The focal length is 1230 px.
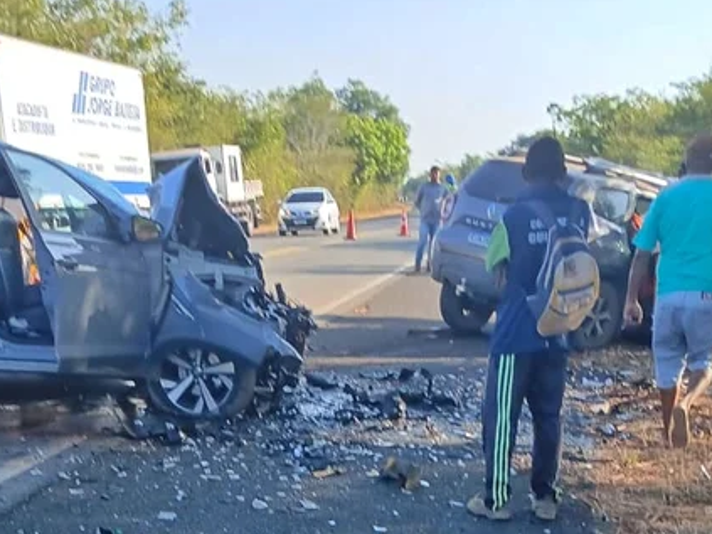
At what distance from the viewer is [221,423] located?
8077 mm

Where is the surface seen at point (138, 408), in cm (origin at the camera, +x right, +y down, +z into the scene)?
(-150, 98, 848)

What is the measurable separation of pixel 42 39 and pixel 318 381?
2976cm

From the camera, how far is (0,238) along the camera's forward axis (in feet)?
27.7

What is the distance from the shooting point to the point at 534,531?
19.1 feet

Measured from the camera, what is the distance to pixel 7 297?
8.39 meters

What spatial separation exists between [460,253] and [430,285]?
6917mm

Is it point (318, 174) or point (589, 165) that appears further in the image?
point (318, 174)

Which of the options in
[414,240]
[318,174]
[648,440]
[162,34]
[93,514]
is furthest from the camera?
[318,174]

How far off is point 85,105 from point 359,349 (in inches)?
492

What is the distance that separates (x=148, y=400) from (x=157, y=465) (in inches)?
46.1

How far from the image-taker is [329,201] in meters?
43.6

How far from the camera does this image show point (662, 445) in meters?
7.73

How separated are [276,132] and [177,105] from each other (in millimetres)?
13910

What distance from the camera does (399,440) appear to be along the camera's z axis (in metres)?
7.86

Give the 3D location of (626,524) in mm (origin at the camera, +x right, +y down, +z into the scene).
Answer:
(1292, 1228, 5893)

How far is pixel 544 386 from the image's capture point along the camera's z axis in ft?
19.8

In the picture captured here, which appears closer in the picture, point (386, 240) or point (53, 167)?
point (53, 167)

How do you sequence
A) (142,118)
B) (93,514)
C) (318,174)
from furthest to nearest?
(318,174), (142,118), (93,514)

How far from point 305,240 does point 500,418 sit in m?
31.0

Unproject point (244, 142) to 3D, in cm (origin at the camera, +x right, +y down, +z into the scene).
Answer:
(-522, -585, 5803)

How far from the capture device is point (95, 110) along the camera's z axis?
23494mm

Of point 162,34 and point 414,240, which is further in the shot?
point 162,34
